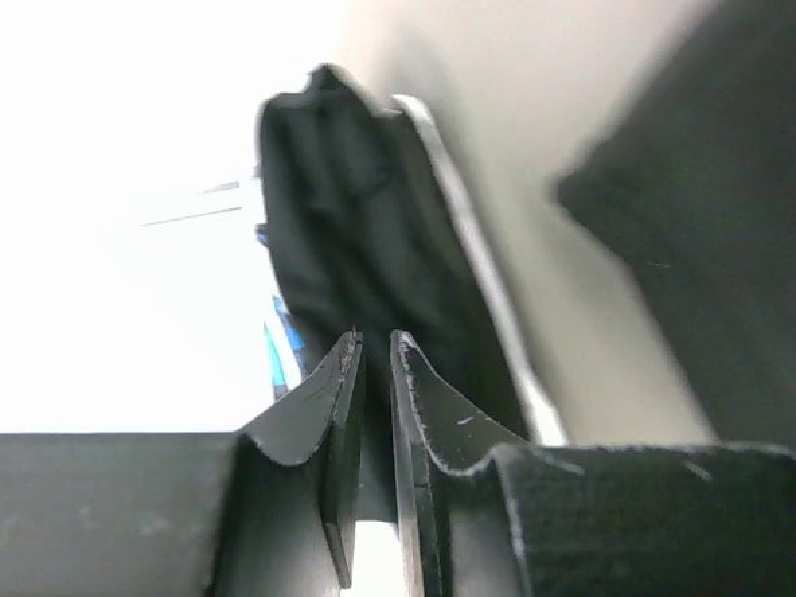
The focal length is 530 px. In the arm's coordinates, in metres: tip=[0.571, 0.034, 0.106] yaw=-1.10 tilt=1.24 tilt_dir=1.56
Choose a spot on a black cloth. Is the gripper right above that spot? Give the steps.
Black cloth: at (367, 254)
Spot straight below the gripper: (592, 297)
Error right in the image ≈ -0.054 m
Error up in the image ≈ 0.005 m
Image right, in the arm's axes = (cos(yaw), sin(yaw)) = (cos(-1.10), sin(-1.10)) = (0.454, -0.891)
Image up, in the arm's axes = (-sin(yaw), cos(yaw)) = (0.891, 0.454)
Move = error right · image right + error up · image up = -0.054 · (0.454, -0.891) + 0.005 · (0.891, 0.454) = (-0.020, 0.050) m
New position = tip + move = (0.571, 0.034) + (-0.020, 0.050) = (0.551, 0.084) m
Length of the move = √((-0.020)² + 0.050²) = 0.054 m
Lined up (within 0.02 m)? 0.054 ≥ 0.02, so no
